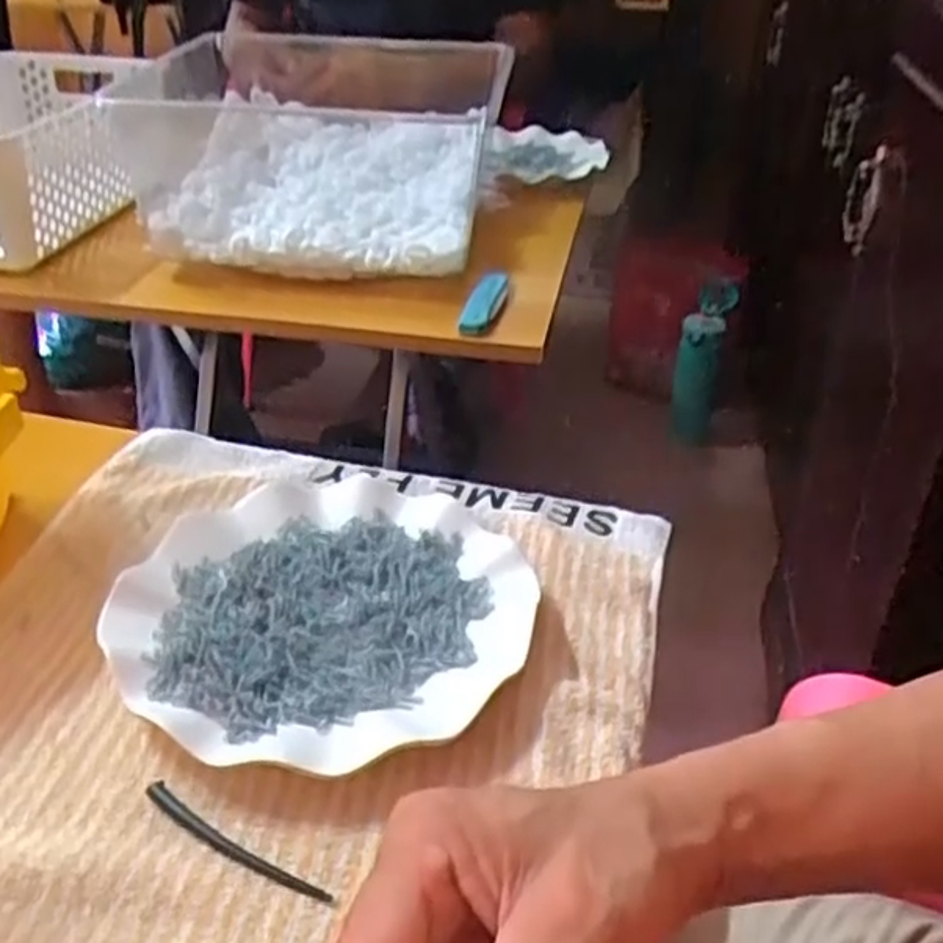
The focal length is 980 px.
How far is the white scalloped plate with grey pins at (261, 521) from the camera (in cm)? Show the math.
Opposite edges: (96, 625), (534, 625)
True size: about 20.0 cm
Size in pixels = 534 - 96 = 438 px
Depth = focal length * true size / size in pixels = 980 * 20.0 / 438 = 44.7 cm
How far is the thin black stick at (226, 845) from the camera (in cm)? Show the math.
Opposite edges: (148, 784), (330, 905)
True size: about 8.0 cm
Size in pixels = sqrt((330 - 148)^2 + (905 - 784)^2) = 219 px
Depth = focal length * true size / size in pixels = 980 * 8.0 / 219 = 35.8 cm
